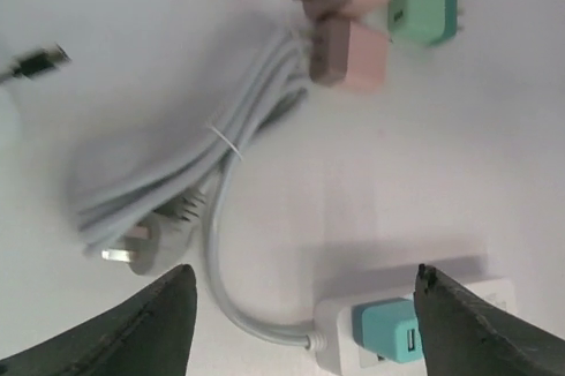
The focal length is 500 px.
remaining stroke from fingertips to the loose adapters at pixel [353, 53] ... 0.206 m
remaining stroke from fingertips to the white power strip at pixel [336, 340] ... 0.058 m
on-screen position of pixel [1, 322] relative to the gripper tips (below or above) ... below
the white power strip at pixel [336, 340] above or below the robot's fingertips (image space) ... below
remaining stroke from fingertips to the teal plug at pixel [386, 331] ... 0.046 m
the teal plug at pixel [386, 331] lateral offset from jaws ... right by 0.045 m
